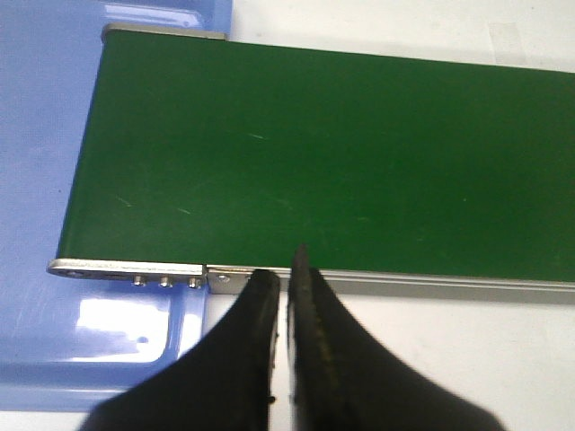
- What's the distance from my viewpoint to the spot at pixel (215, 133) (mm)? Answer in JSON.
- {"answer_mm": 263}
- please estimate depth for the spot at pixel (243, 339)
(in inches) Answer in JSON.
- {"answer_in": 3.1}
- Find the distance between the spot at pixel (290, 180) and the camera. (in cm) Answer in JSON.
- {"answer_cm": 25.7}
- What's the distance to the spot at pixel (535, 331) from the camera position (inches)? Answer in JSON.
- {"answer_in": 12.3}
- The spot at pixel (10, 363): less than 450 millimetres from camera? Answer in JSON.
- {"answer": true}
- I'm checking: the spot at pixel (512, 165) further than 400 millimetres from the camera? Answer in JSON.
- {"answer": false}
